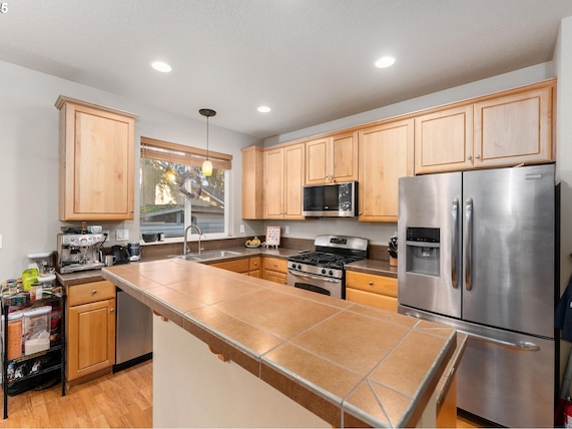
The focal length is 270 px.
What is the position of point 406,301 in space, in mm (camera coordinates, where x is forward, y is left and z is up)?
(2260, -988, -714)

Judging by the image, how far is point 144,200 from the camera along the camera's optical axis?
320cm

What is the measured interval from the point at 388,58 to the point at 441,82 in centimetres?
76

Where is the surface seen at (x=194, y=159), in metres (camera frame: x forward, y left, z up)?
(3.62, 1.22, 0.73)

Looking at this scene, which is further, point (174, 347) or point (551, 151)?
point (551, 151)

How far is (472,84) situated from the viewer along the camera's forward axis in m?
2.59

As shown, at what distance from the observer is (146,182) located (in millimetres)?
3217

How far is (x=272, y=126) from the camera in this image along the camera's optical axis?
152 inches

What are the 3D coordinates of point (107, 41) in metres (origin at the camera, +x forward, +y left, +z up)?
(1.96, 1.30, 1.25)

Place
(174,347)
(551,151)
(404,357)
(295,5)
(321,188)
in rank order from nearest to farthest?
(404,357)
(174,347)
(295,5)
(551,151)
(321,188)

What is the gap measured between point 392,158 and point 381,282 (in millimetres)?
1234

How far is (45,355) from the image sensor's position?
2.21 m

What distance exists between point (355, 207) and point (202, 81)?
200cm

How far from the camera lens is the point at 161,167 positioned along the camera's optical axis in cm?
336

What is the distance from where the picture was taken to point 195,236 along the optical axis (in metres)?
3.61

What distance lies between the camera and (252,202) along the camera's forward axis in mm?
3986

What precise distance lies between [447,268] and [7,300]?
3.21 metres

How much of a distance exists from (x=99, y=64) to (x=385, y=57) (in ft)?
7.70

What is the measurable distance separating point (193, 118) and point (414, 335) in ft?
11.6

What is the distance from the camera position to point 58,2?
1602mm

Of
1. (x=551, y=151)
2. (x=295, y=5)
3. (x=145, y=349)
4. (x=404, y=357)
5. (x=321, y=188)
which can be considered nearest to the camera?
(x=404, y=357)

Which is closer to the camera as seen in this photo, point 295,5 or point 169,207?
point 295,5

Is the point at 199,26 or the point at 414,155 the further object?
the point at 414,155
